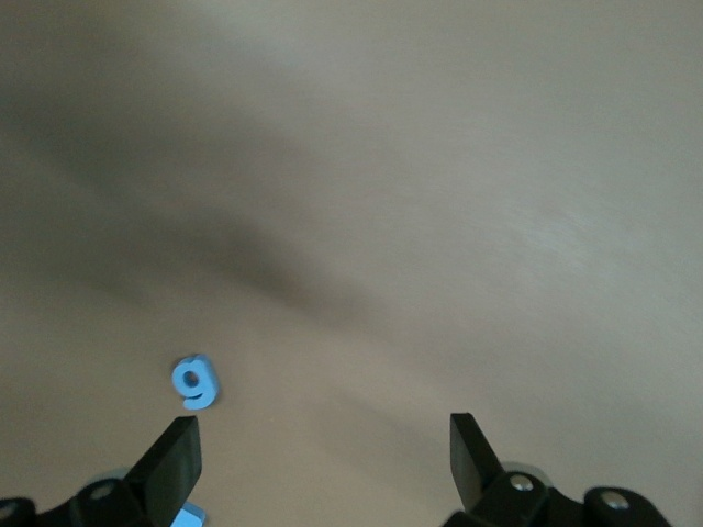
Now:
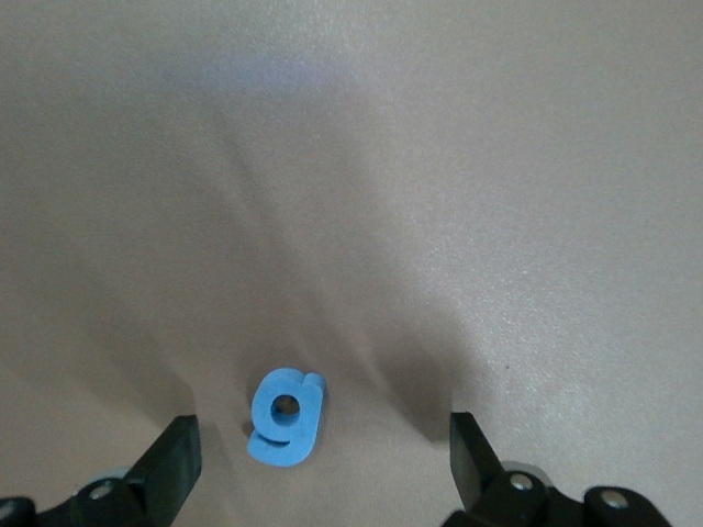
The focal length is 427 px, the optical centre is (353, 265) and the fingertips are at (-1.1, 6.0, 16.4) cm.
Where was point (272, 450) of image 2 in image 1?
[195, 401]
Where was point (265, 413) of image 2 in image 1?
[181, 384]
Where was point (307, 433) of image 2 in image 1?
[207, 385]
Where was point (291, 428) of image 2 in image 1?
[198, 386]
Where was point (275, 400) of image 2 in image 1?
[183, 376]
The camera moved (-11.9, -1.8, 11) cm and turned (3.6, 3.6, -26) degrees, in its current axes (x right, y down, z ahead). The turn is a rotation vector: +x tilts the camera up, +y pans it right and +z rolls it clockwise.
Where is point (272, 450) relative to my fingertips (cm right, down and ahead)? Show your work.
In image 1: (195, 401)
Lens distortion: small
Without the rotation = (195, 401) rotated by (-3.6, -3.6, 26) degrees = (109, 341)
Shift in x = 109 − 272 = -163 px
Pixels from centre = 109 − 353 = -244 px
Depth = (focal length × move right − pixels from centre × move ahead) / shift = (427 × (-11.9) − (-244) × 11) / (-163) = (-5081.3 − (-2684)) / (-163) = -2397.3 / (-163) = 14.7 cm
Right of the camera = (x − centre x) × depth / focal length = (272 − 353) × 14.7 / 427 = -2.8 cm
Down from the camera = (y − centre y) × depth / focal length = (450 − 265) × 14.7 / 427 = 6.4 cm
Offset = (right, down, depth) − fingertips = (-2.8, 6.4, 14.7) − (-1.1, 6.0, 16.4) = (-1.7, 0.4, -1.7) cm
Between the fingers? yes
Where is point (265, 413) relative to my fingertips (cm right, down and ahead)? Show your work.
In image 1: (181, 384)
Lens distortion: small
Without the rotation = (181, 384) rotated by (-3.6, -3.6, 26) degrees = (104, 318)
Shift in x = 104 − 265 = -161 px
Pixels from centre = 104 − 353 = -249 px
Depth = (focal length × move right − pixels from centre × move ahead) / shift = (427 × (-11.9) − (-249) × 11) / (-161) = (-5081.3 − (-2739)) / (-161) = -2342.3 / (-161) = 14.5 cm
Right of the camera = (x − centre x) × depth / focal length = (265 − 353) × 14.5 / 427 = -3.0 cm
Down from the camera = (y − centre y) × depth / focal length = (413 − 265) × 14.5 / 427 = 5.0 cm
Offset = (right, down, depth) − fingertips = (-3.0, 5.0, 14.5) − (-1.1, 6.0, 16.4) = (-1.9, -1.0, -1.9) cm
Between the fingers? maybe
